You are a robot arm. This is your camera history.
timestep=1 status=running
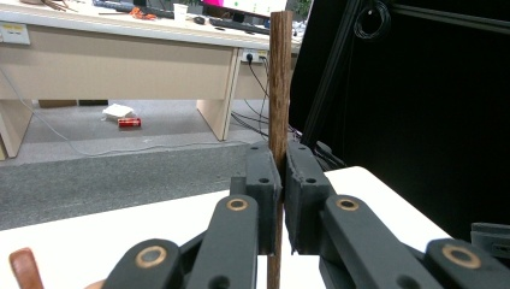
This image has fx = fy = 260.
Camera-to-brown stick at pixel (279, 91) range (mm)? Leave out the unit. 96
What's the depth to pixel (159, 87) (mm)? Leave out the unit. 1540
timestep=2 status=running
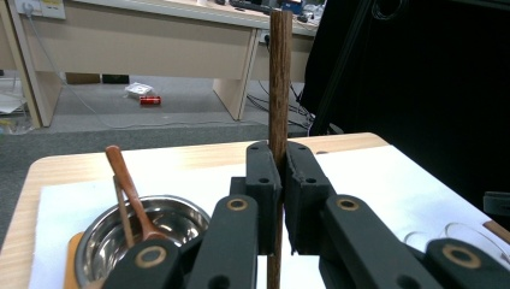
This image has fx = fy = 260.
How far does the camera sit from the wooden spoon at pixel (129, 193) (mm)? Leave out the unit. 299
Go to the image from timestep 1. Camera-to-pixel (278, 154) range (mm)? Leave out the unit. 107
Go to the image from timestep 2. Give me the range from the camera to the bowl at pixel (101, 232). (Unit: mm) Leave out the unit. 272
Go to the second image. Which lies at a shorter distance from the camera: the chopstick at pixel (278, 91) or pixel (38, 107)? chopstick at pixel (278, 91)
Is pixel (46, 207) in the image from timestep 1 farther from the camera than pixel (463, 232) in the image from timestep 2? yes
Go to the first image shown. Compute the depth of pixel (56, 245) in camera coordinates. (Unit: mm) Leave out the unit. 358
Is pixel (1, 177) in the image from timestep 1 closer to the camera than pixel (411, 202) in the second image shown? no
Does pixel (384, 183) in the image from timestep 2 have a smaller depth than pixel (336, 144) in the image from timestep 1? yes
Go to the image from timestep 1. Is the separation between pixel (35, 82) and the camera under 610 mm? no
